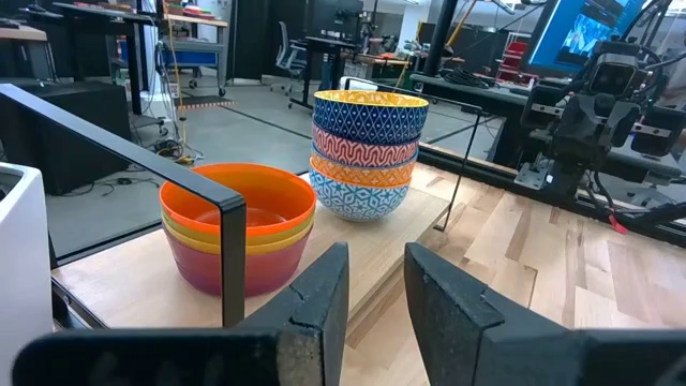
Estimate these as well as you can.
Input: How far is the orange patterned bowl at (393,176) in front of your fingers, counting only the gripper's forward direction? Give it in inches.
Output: 9.7 in
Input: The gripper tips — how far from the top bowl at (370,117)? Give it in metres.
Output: 0.234 m
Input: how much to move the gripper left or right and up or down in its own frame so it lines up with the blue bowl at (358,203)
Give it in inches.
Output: right 0.1 in / down 2.9 in
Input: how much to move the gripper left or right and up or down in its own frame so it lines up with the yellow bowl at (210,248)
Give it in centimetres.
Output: left 10.4 cm / down 5.9 cm
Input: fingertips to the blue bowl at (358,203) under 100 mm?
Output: no
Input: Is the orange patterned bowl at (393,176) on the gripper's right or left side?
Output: right
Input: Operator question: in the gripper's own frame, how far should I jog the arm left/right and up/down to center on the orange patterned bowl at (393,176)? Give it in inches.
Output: right 1.5 in / down 1.8 in
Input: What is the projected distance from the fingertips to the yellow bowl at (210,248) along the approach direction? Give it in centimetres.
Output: 11.5 cm
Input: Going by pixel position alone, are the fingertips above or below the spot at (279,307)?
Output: above
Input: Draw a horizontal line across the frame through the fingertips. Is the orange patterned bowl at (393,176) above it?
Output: yes
